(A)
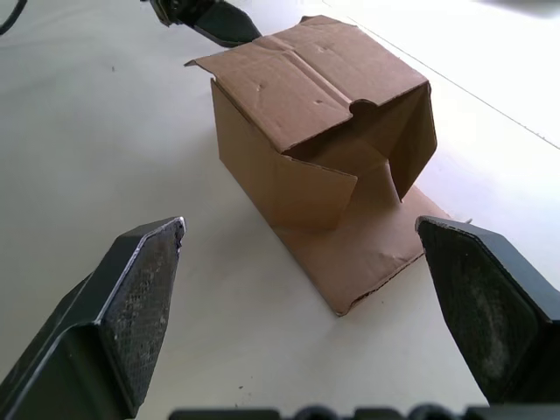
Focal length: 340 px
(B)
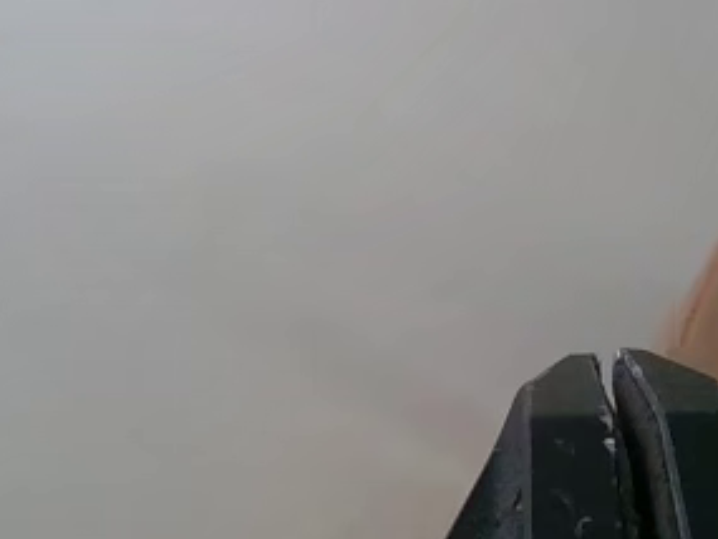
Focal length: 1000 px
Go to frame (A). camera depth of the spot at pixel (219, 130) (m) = 0.209
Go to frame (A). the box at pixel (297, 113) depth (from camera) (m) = 0.169
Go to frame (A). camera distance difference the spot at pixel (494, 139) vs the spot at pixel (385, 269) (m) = 0.057
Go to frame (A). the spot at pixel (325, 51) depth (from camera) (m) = 0.203
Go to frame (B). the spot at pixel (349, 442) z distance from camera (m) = 0.173
